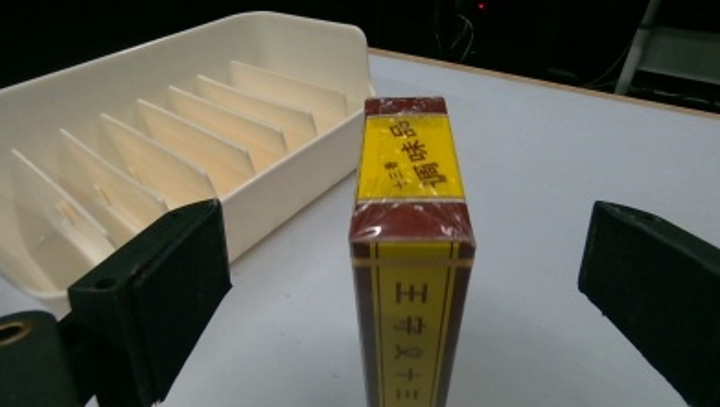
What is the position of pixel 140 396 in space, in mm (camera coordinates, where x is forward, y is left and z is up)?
(64, 35, -31)

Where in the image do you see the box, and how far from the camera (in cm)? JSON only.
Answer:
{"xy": [411, 249], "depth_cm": 6.1}

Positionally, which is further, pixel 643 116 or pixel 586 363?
pixel 643 116

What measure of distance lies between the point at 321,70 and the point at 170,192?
0.138 metres

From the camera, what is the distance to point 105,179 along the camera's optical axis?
237 mm

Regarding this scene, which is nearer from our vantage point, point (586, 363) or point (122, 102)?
point (586, 363)

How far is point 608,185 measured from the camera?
26.3 cm

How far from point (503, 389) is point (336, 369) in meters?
0.073

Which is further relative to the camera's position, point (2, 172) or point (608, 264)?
point (2, 172)

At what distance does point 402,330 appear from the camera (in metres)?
0.072

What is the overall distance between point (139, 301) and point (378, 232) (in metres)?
0.039

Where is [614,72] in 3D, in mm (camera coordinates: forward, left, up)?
(1555, -1008, 519)

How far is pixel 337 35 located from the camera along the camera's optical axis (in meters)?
0.278

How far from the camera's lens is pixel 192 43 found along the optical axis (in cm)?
29.5

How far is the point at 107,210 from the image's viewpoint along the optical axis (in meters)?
0.266

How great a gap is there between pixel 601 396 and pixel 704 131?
256 mm

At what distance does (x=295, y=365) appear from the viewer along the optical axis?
184mm

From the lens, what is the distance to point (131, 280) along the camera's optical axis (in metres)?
0.063
